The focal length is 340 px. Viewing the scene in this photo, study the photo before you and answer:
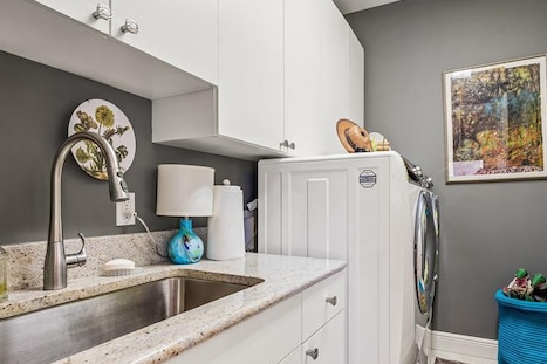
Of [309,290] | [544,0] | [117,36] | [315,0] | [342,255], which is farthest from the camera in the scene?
[544,0]

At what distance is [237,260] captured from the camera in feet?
4.90

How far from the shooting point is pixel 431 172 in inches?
106

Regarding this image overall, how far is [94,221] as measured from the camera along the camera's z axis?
121cm

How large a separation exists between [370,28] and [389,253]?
92.7 inches

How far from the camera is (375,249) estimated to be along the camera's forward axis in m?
1.41

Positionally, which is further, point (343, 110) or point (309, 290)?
point (343, 110)

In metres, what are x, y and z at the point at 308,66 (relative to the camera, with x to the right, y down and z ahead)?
(0.20, -0.63, 1.87)

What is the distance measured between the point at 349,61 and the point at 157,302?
2120mm

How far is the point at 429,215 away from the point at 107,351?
1.80 meters

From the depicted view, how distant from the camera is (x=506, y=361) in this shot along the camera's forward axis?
208cm

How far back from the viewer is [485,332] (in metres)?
2.38

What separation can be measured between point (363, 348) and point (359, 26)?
2.72 metres

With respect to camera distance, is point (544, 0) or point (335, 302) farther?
point (544, 0)

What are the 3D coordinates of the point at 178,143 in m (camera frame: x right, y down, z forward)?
(-0.39, -0.16, 1.46)

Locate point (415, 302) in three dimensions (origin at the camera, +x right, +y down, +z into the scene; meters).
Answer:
(0.68, 0.58, 1.55)

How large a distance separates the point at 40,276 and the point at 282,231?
0.97m

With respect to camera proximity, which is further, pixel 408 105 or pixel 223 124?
pixel 408 105

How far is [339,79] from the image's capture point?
2.33m

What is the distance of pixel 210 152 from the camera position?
1709 mm

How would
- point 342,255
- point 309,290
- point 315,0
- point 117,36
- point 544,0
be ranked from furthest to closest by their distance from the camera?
point 544,0, point 315,0, point 342,255, point 309,290, point 117,36

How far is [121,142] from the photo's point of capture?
4.29ft

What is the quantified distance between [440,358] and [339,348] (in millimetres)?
1626
